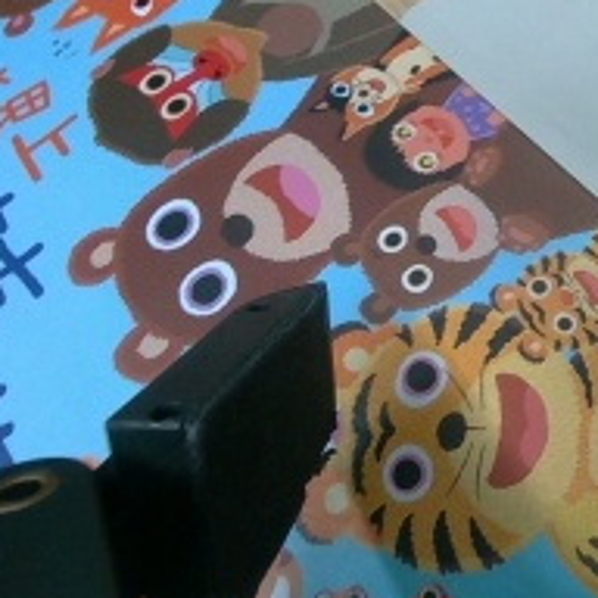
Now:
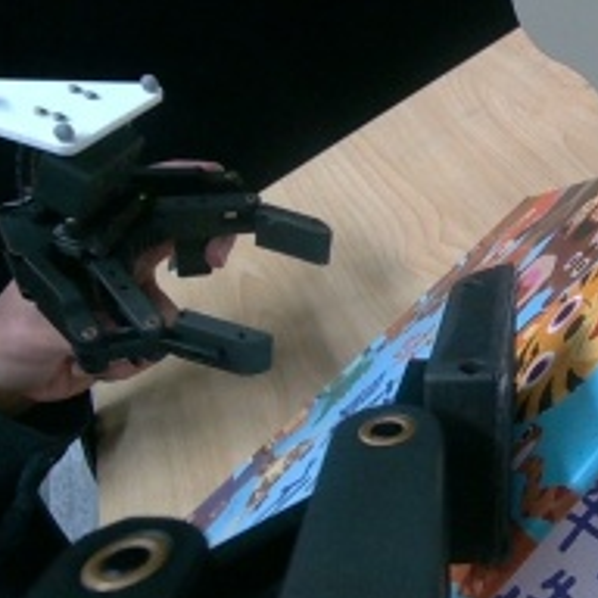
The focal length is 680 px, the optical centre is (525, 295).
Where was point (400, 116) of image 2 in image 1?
out of view
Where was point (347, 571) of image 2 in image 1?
on the gripper
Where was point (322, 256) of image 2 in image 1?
out of view
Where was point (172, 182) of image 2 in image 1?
out of view
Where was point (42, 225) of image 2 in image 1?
out of view
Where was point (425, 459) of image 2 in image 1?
on the gripper
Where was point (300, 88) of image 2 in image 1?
out of view
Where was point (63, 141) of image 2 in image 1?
out of view
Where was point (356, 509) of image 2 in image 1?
on the gripper
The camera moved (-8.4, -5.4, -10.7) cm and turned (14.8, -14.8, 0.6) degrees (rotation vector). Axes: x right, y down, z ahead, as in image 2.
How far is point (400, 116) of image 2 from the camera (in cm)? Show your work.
Same point in image 1: out of view, so can't triangulate
Depth by eye ~ 55.9 cm
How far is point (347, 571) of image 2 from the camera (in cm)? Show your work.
Same point in image 1: it moves with the camera, so can't triangulate
Depth by eye ~ 5.2 cm
